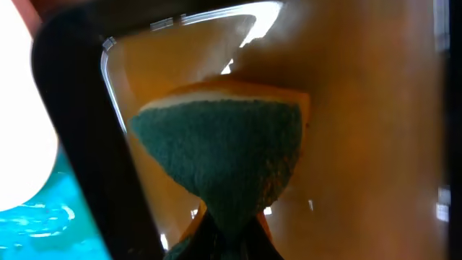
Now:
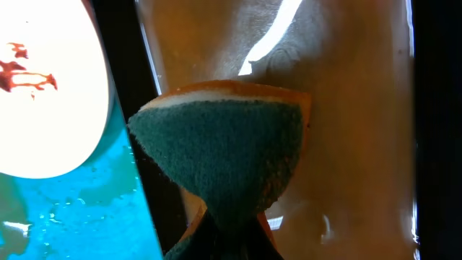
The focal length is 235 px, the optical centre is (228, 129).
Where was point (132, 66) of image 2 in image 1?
[80, 94]
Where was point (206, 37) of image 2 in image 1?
[180, 56]
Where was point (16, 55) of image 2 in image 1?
out of view
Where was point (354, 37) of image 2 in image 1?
[368, 62]
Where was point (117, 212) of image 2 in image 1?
[77, 258]
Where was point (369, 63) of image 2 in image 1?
[386, 95]
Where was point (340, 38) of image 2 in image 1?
[351, 62]
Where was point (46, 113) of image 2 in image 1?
out of view
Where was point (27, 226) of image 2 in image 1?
out of view
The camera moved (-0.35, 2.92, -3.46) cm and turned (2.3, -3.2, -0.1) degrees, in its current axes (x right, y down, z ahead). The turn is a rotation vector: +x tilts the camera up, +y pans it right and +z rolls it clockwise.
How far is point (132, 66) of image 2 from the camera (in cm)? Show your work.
In image 1: (80, 94)
Lens distortion: small
With the camera's turn undone = (80, 94) rotated by (-2.3, 3.2, 0.1) degrees = (98, 104)
Shift in y = 104 - 66 = 38 px
Pixels from centre = 104 - 129 = -25 px
Depth = (focal length · move down - pixels from centre · move ahead) / shift = (235 · 2.92 - (-25) · (-3.46)) / 38 = (686.2 - 86.5) / 38 = 599.7 / 38 = 15.8 cm
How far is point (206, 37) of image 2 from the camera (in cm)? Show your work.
In image 1: (180, 56)
Lens distortion: small
With the camera's turn undone = (180, 56) rotated by (-2.3, 3.2, 0.1) degrees = (194, 67)
Shift in y = 67 - 37 = 30 px
Pixels from centre = 67 - 129 = -62 px
Depth = (focal length · move down - pixels from centre · move ahead) / shift = (235 · 2.92 - (-62) · (-3.46)) / 30 = (686.2 - 214.52) / 30 = 471.68 / 30 = 15.7 cm
